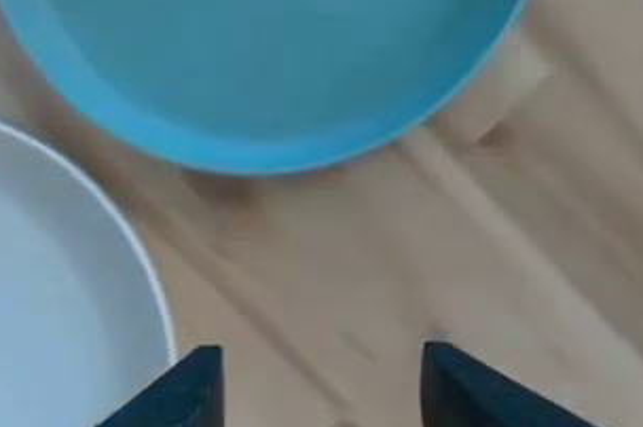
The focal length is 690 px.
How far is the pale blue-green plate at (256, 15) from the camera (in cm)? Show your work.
Actual size ≈ 16.5 cm
Edge pixels: (11, 25), (510, 25)
Apparent size = 510 - 11 = 499 px
Distance = focal length * actual size / apparent size = 690 * 16.5 / 499 = 22.8 cm
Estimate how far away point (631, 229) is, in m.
0.24
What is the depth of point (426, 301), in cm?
25.0
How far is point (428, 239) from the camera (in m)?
0.25
